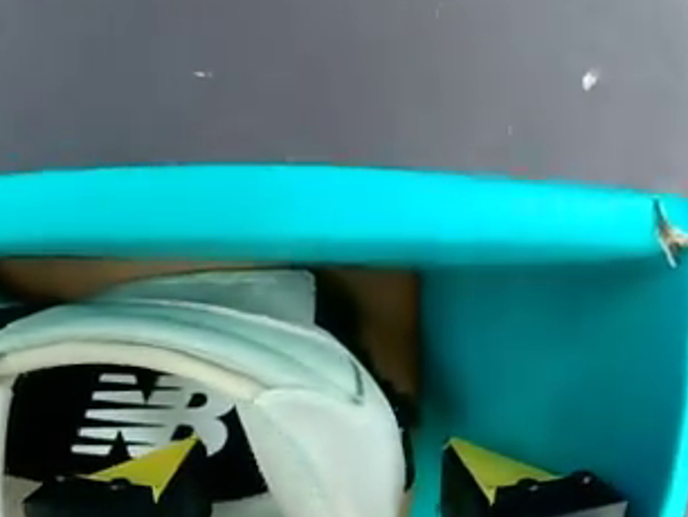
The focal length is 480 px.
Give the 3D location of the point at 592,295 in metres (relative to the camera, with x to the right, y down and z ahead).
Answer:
(0.047, 0.007, 0.081)

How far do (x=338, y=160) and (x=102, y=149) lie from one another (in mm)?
99

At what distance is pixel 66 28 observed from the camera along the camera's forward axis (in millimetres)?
171

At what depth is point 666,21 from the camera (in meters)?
0.224

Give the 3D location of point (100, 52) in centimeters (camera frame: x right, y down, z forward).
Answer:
(-10.6, -9.1, 17.4)

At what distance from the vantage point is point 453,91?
7.86 inches

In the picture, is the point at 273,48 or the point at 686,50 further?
the point at 686,50

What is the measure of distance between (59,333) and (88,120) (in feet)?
0.410

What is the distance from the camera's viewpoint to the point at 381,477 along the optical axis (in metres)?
0.091

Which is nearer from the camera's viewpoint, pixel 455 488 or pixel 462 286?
pixel 455 488

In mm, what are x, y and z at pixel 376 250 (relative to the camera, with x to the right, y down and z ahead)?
(4, -1, 61)

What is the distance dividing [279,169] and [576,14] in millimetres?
243

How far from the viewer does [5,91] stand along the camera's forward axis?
167mm

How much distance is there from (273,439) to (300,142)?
0.133 m

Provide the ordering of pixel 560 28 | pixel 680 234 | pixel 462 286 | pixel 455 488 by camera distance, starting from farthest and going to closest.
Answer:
1. pixel 560 28
2. pixel 462 286
3. pixel 455 488
4. pixel 680 234

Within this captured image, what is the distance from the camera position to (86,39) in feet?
0.568

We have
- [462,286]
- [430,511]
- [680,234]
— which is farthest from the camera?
[430,511]

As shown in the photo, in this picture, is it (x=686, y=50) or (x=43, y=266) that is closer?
(x=43, y=266)

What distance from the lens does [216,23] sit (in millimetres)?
183

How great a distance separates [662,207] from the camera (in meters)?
0.056

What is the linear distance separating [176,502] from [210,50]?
0.171 m

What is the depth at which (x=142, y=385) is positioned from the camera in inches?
5.21
